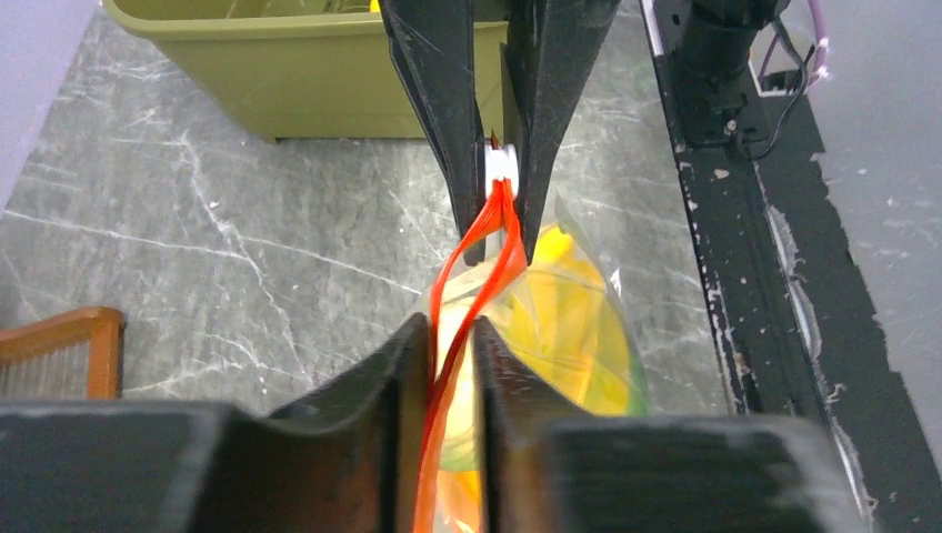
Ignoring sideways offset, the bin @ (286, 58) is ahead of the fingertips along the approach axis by 266 millimeters.
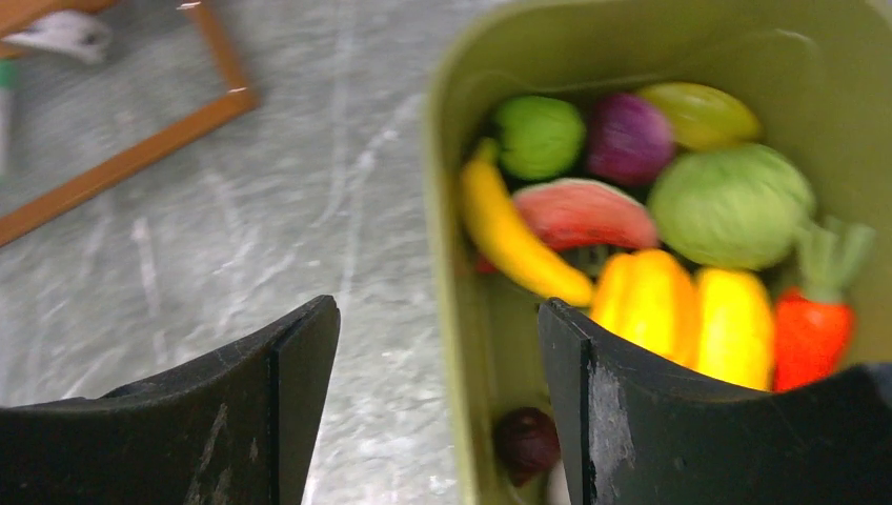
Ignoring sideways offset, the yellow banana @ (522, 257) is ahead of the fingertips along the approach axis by 129 millimeters.
